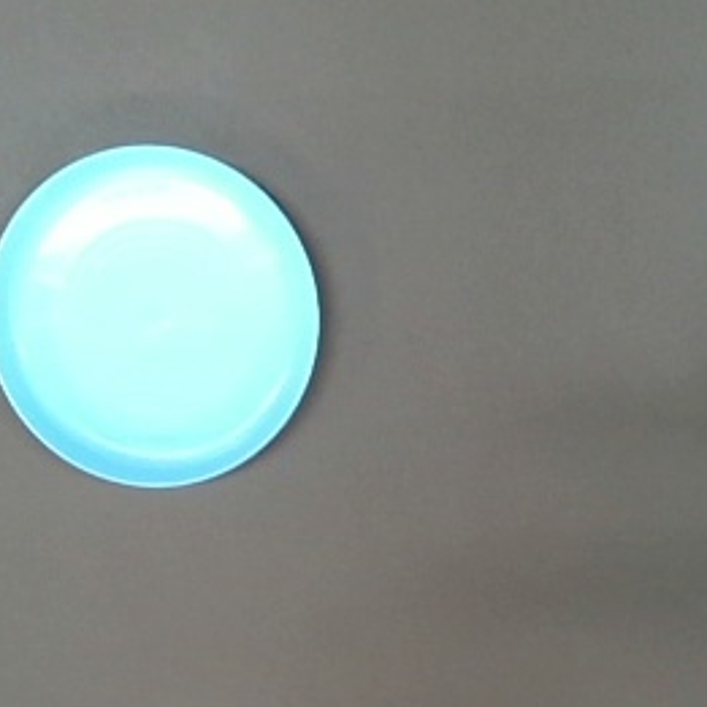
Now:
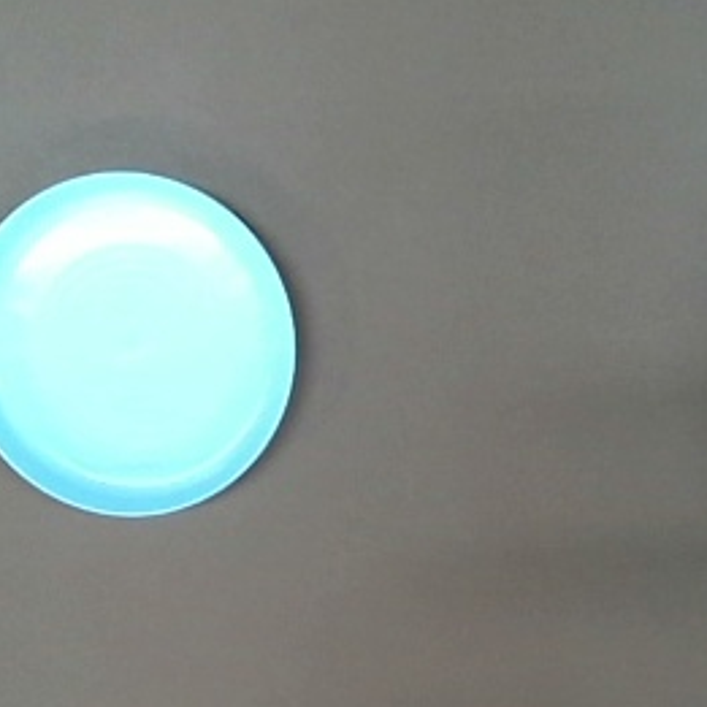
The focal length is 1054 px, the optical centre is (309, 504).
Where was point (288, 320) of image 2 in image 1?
[312, 296]
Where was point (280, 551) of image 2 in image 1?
[298, 525]
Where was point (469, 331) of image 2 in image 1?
[490, 310]
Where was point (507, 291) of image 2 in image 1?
[529, 271]
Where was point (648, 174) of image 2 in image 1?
[671, 158]
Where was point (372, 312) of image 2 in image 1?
[395, 290]
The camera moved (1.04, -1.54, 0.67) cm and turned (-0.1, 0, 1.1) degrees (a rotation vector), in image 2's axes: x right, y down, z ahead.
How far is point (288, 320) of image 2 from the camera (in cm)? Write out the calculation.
Match in image 1: (312, 296)
Lens distortion: small
Corrected for the turn = (312, 296) rotated by (0.1, 0, -1.1) degrees = (308, 294)
Parallax in y = 294 − 320 = -26 px
Pixels from centre = 294 − 504 = -210 px
Depth = (focal length × move down − pixels from centre × move ahead) / parallax = (1054 × (-1.54) − (-210) × 0.67) / (-26) = (-1623.16 − (-140.7)) / (-26) = -1482.46 / (-26) = 57.0 cm
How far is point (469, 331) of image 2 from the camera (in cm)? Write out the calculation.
Match in image 1: (490, 310)
Lens distortion: small
Corrected for the turn = (490, 310) rotated by (0.1, 0, -1.1) degrees = (486, 305)
Parallax in y = 305 − 331 = -26 px
Pixels from centre = 305 − 504 = -199 px
Depth = (focal length × move down − pixels from centre × move ahead) / parallax = (1054 × (-1.54) − (-199) × 0.67) / (-26) = (-1623.16 − (-133.33)) / (-26) = -1489.83 / (-26) = 57.3 cm
